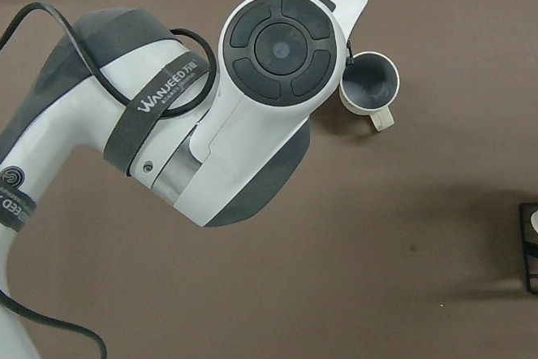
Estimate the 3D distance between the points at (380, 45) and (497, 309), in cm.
43.1
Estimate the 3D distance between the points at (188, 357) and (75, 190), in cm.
30.1
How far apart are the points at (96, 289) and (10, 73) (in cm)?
35.5
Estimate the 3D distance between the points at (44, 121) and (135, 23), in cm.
8.6
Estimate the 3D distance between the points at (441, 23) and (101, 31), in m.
0.62
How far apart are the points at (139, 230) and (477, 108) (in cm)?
54.6
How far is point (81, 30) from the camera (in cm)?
36.3
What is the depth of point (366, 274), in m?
0.83
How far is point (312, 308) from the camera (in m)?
0.82
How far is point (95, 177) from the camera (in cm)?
84.3
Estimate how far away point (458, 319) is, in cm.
81.5
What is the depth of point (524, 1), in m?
0.88
